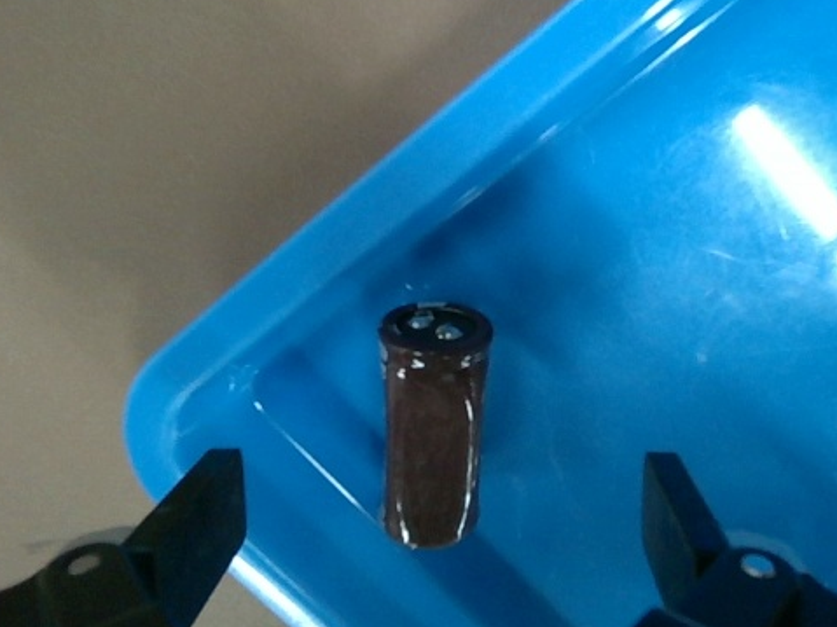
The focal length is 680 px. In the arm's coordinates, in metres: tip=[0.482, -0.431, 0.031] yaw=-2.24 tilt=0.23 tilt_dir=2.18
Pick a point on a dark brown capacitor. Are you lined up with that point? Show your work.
Dark brown capacitor: pixel (434, 428)
Going straight down, the gripper lands at: (448, 464)
Error right in the image ≈ -0.002 m
Error up in the image ≈ 0.011 m
Image right, in the arm's axes = (cos(yaw), sin(yaw)) = (cos(-2.24), sin(-2.24)) = (-0.620, -0.784)
Image up, in the arm's axes = (-sin(yaw), cos(yaw)) = (0.784, -0.620)
Move = error right · image right + error up · image up = -0.002 · (-0.620, -0.784) + 0.011 · (0.784, -0.620) = (0.010, -0.005) m
Target = tip + move = (0.482, -0.431) + (0.010, -0.005) = (0.492, -0.436) m
Length of the move = √(0.010² + (-0.005)²) = 0.011 m
Lined up (within 0.02 m)? 0.011 < 0.02, so yes
